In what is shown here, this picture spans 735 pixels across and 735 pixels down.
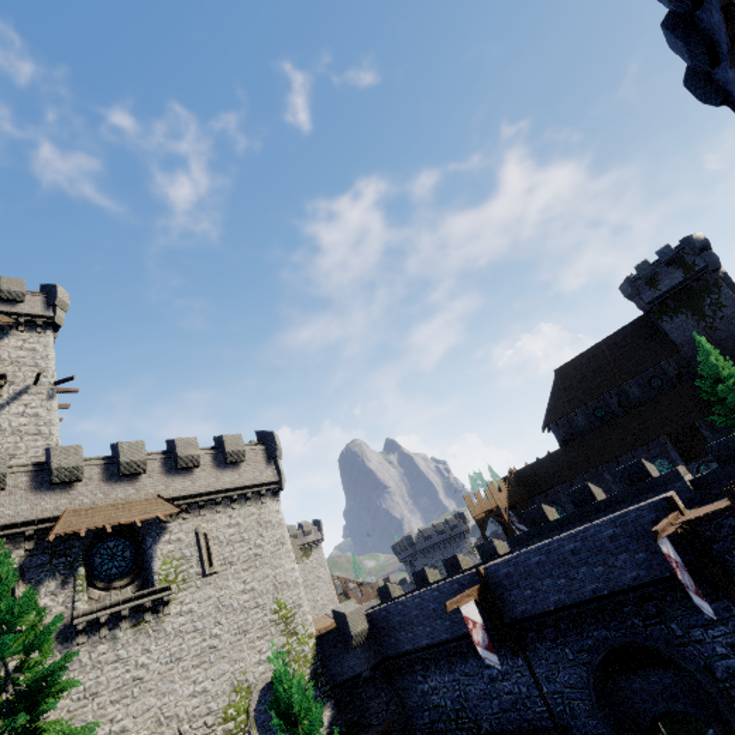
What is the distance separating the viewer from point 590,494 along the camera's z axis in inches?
930

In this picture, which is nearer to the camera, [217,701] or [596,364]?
[217,701]

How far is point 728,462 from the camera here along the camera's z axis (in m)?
19.5

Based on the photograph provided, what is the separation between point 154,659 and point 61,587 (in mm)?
5370

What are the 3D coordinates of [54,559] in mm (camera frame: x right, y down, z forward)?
(-14255, 8720, 21583)

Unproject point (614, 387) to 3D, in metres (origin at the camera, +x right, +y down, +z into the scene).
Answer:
(24.67, 1.90, 44.18)

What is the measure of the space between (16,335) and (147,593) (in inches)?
798

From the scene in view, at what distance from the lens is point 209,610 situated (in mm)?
24431

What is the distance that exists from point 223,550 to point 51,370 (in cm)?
1738

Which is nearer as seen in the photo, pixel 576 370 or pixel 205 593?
pixel 205 593

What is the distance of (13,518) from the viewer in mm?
21126

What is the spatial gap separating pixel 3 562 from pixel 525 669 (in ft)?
74.3

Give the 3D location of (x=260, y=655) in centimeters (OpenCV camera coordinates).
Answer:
(-559, 1516, 2478)

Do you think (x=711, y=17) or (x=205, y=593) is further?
(x=205, y=593)

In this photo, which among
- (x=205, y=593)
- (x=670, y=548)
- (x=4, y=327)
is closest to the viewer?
(x=670, y=548)

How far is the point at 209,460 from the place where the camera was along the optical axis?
93.3 feet

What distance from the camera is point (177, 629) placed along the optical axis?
2309cm

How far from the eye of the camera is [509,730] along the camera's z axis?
22.4 metres

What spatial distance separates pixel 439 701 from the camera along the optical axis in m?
25.4

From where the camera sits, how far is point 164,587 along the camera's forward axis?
2316 centimetres

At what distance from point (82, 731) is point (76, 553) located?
333 inches

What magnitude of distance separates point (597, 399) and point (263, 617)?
36612 millimetres

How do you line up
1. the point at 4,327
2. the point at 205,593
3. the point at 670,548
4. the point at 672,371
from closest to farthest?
the point at 670,548, the point at 205,593, the point at 4,327, the point at 672,371
